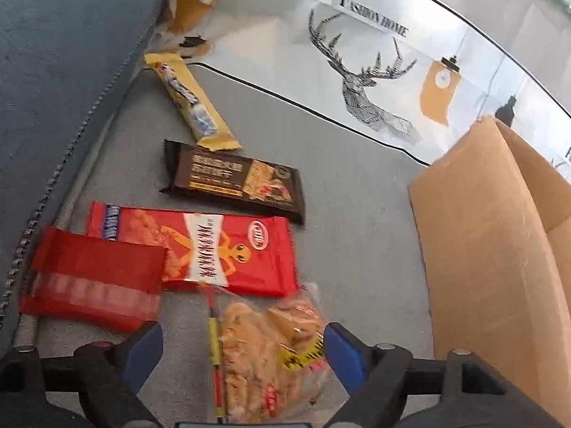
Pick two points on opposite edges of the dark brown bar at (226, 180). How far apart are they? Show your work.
Actual size ≈ 11.0 cm
Opposite edges: (165, 166), (304, 198)
Apparent size = √((304 - 165)² + (198 - 166)²) = 143 px
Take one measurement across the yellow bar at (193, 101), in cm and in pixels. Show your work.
Actual size ≈ 2.6 cm
Opposite edges: (179, 111), (205, 93)
Apparent size = √((205 - 179)² + (111 - 93)²) = 32 px
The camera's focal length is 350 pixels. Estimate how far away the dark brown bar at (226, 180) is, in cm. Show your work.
Depth = focal length × actual size / apparent size = 350 × 11.0 / 143 = 26.9 cm
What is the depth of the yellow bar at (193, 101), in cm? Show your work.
Depth = focal length × actual size / apparent size = 350 × 2.6 / 32 = 28.4 cm
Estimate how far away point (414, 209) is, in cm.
33.8
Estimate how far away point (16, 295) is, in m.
0.159
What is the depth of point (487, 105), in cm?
47.1
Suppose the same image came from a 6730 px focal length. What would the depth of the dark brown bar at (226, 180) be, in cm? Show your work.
Depth = focal length × actual size / apparent size = 6730 × 11.0 / 143 = 517.7 cm
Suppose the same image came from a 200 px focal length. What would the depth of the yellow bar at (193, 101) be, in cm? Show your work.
Depth = focal length × actual size / apparent size = 200 × 2.6 / 32 = 16.2 cm
